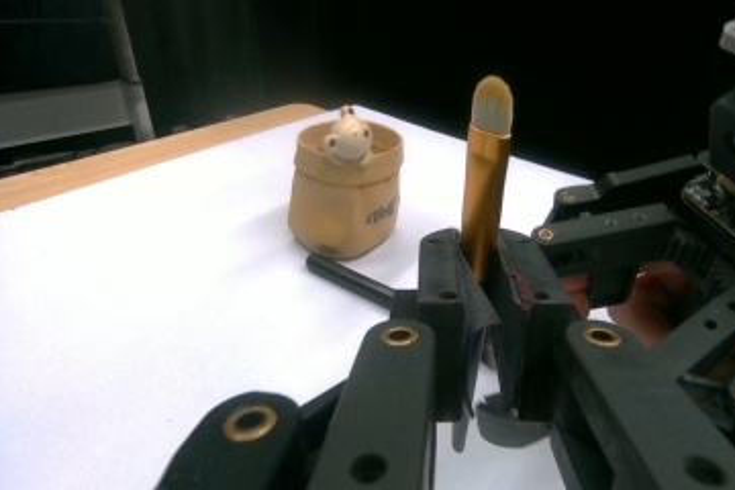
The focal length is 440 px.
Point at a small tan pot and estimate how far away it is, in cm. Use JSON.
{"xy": [348, 194], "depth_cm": 29.1}
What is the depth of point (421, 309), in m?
0.079
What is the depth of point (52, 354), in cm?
22.6
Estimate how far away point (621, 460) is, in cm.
5.2
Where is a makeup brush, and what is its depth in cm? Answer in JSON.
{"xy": [484, 178], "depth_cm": 9.6}
